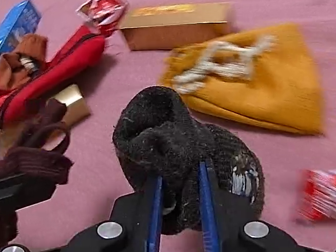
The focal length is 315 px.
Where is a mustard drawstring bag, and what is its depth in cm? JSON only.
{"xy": [252, 80], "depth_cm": 24.8}
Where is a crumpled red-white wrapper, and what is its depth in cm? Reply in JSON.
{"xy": [104, 7], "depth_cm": 42.2}
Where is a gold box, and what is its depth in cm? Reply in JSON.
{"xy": [177, 26], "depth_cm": 32.1}
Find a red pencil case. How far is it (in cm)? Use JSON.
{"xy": [47, 80], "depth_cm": 30.0}
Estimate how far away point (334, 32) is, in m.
0.296
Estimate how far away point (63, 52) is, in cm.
34.3
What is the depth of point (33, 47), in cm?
34.5
